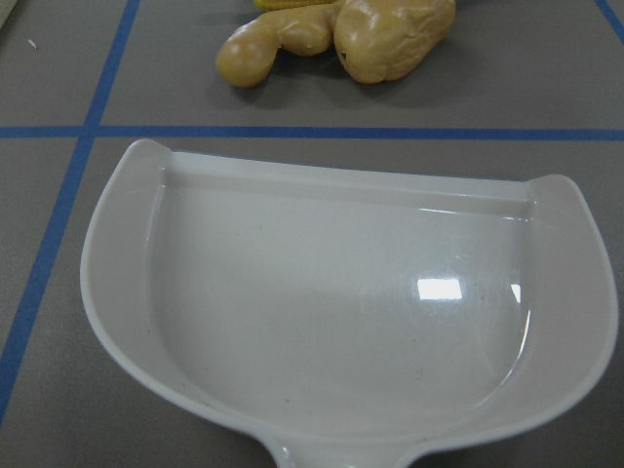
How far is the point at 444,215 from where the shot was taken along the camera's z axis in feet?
0.84

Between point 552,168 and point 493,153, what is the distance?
1.41 inches

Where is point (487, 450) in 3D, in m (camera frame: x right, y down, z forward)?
(0.074, 0.091, 0.191)

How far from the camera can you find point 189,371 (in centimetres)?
20.5

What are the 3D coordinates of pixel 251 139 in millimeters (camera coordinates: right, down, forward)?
(-39, -61, 287)

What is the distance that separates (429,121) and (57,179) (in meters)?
0.23

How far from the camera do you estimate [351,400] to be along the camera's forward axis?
0.20 m

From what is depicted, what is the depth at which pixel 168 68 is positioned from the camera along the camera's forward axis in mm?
323

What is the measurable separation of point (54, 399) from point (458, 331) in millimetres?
187

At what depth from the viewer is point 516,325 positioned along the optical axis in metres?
0.22

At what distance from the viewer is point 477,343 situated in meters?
0.22

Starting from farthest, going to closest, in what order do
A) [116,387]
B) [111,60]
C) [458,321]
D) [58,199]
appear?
[111,60]
[58,199]
[458,321]
[116,387]

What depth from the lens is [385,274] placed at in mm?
235

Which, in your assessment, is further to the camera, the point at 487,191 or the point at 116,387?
the point at 487,191

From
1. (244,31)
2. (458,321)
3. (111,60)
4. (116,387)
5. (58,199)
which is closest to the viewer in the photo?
(116,387)

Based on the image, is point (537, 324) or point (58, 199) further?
point (58, 199)

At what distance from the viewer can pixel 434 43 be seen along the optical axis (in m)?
0.32

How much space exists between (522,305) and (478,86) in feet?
0.56

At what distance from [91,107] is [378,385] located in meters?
0.25

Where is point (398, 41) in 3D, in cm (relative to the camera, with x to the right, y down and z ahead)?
(5.4, -12.3, 28.5)

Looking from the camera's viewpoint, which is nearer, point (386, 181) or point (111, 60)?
point (386, 181)

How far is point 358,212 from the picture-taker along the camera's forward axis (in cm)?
25.6
